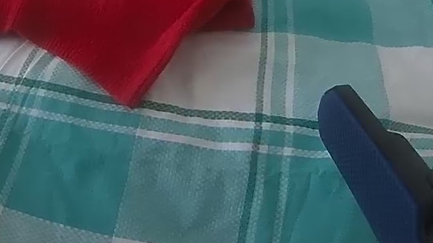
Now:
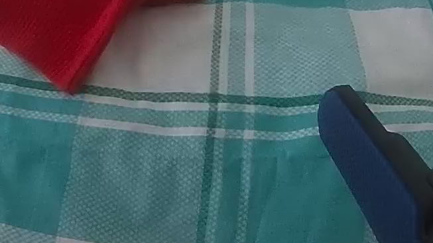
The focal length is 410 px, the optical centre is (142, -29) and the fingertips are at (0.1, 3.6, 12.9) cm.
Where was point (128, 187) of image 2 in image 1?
[180, 195]
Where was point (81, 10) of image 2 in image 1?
[139, 31]
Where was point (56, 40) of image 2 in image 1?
[115, 57]
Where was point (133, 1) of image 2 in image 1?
[190, 27]
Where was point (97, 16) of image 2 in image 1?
[155, 39]
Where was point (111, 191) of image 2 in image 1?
[164, 197]
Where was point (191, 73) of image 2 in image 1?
[239, 94]
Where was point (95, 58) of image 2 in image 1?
[154, 77]
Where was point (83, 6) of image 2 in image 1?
[141, 28]
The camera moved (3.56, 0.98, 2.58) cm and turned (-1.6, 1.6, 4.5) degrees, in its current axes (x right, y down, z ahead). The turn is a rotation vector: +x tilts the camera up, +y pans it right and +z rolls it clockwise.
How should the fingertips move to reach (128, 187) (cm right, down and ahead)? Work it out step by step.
Same point in image 1: (180, 195)
Lens distortion: too large to triangulate
Estimated depth ≈ 20.6 cm
Right of the camera ≈ -0.7 cm
Down from the camera ≈ 12.1 cm
Offset = (right, down, depth) - fingertips = (-0.7, 12.1, 20.6) - (0.1, 3.6, 12.9) = (-0.8, 8.5, 7.7) cm
Between the fingers? no
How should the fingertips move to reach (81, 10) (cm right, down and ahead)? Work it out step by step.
Same point in image 1: (139, 31)
Lens distortion: small
Corrected for the turn = (139, 31) rotated by (1.6, -1.6, -4.5) degrees = (132, 20)
Disparity in x = 132 - 81 = 51 px
Pixels from centre = 132 - 142 = -10 px
Depth = (focal length · move right - pixels from centre · move ahead) / disparity = (410 · 3.56 - (-10) · 2.58) / 51 = (1459.6 - (-25.8)) / 51 = 1485.4 / 51 = 29.1 cm
Right of the camera = (x - centre x) · depth / focal length = (81 - 142) · 29.1 / 410 = -4.3 cm
Down from the camera = (y - centre y) · depth / focal length = (10 - (-29)) · 29.1 / 410 = 2.8 cm
Offset = (right, down, depth) - fingertips = (-4.3, 2.8, 29.1) - (0.1, 3.6, 12.9) = (-4.4, -0.8, 16.2) cm
Between the fingers? no
